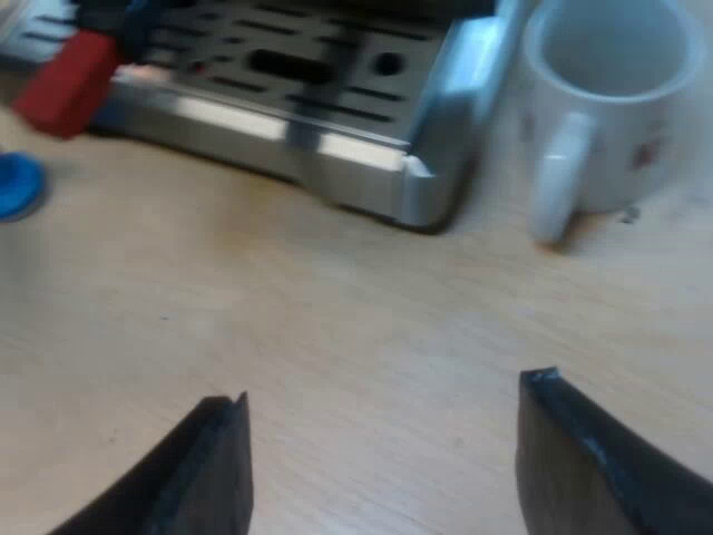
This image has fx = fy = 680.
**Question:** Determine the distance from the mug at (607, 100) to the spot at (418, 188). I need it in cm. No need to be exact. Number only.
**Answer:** 10

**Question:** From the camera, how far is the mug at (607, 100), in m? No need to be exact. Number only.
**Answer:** 0.32

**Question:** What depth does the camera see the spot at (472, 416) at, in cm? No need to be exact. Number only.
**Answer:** 35

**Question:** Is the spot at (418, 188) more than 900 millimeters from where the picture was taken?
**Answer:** No.

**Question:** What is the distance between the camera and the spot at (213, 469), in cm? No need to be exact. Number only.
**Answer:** 10

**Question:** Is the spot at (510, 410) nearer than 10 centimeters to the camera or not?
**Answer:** No.

